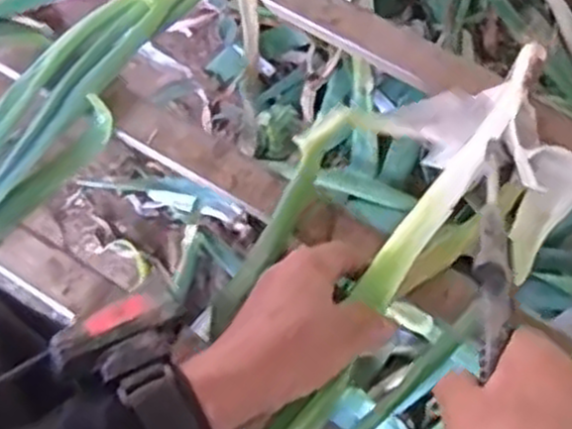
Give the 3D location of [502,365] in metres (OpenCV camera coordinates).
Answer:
(0.116, 0.080, 0.422)

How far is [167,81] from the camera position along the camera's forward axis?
1022mm

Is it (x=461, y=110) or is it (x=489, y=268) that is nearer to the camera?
(x=489, y=268)

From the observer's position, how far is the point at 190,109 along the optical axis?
39.69 inches

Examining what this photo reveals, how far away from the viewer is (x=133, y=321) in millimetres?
424

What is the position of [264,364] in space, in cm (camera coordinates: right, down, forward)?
(-1.1, 7.8, 42.1)

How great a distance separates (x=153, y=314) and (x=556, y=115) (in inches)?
16.39

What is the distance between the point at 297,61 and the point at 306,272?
0.560 m

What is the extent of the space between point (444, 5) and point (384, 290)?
1.563 feet

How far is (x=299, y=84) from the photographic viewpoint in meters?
0.967

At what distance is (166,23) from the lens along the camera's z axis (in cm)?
73.2

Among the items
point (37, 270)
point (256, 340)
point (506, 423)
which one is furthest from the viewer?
point (37, 270)

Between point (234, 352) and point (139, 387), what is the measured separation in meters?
0.051

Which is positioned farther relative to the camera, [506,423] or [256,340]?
[256,340]

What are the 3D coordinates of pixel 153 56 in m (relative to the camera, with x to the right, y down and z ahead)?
(-0.172, -0.206, 1.008)

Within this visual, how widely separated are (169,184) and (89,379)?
55.0cm

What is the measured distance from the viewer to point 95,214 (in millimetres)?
950

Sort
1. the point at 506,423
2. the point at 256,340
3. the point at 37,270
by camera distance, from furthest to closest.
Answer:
the point at 37,270 → the point at 256,340 → the point at 506,423

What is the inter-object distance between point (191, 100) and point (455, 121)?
0.432 metres

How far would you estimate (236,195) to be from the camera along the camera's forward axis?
2.192 ft

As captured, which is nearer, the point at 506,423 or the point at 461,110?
the point at 506,423

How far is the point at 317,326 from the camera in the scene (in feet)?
1.424

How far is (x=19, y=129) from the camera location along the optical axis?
2.284ft
